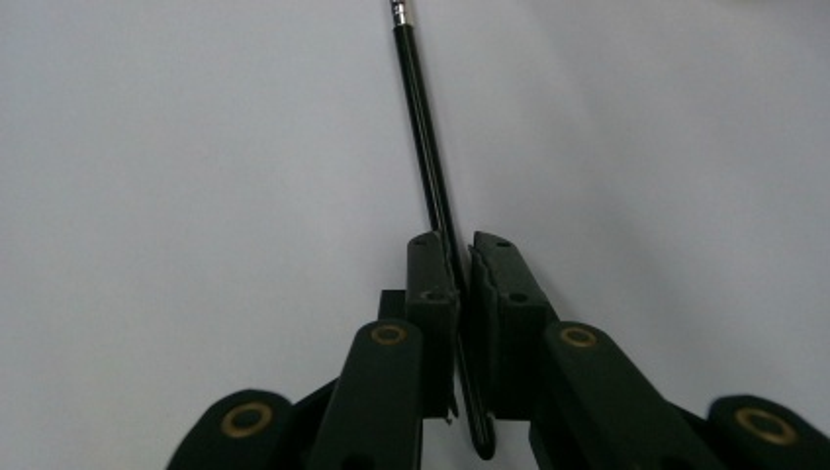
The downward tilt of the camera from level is 79 degrees.
